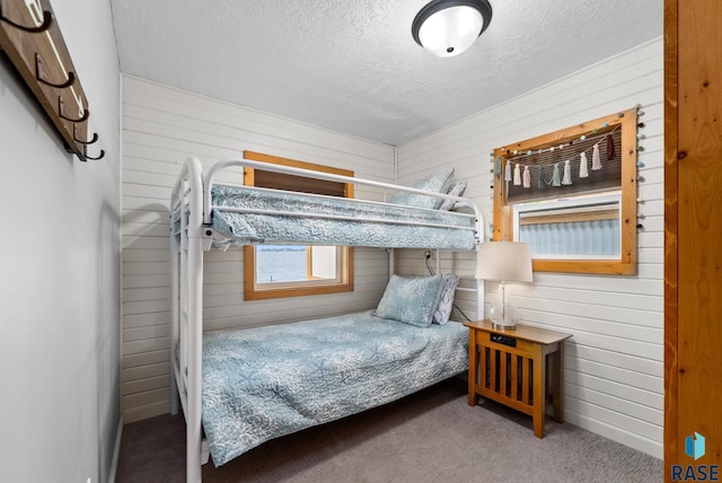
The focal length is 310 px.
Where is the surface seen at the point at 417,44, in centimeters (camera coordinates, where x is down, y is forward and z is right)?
(-120, 191, 35)

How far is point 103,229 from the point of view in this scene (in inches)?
61.2

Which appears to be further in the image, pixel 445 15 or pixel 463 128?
pixel 463 128

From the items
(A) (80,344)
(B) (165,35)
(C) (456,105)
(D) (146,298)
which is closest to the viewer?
(A) (80,344)

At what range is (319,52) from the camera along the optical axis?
2.01m

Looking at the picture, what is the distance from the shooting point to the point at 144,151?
2328 millimetres

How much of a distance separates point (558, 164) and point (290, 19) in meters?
2.10

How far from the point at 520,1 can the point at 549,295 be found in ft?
6.27

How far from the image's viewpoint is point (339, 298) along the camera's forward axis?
3.27 m

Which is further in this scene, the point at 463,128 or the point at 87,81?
the point at 463,128

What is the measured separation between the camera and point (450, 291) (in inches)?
111

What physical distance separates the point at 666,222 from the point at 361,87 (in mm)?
2208

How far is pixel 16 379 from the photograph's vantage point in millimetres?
535

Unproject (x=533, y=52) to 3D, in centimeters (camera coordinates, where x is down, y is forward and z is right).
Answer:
(-122, 202, 111)

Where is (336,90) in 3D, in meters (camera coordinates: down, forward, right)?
(-1.20, 2.49, -0.19)

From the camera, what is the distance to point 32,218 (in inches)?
25.1

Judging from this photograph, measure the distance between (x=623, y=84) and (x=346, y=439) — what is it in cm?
292

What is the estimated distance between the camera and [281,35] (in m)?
1.86

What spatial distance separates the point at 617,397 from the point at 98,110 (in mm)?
3301

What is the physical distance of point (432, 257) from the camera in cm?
329

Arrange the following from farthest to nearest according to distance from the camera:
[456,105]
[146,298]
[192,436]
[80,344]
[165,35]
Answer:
[456,105], [146,298], [165,35], [192,436], [80,344]

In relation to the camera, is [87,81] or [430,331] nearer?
[87,81]

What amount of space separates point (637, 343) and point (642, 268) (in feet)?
1.56
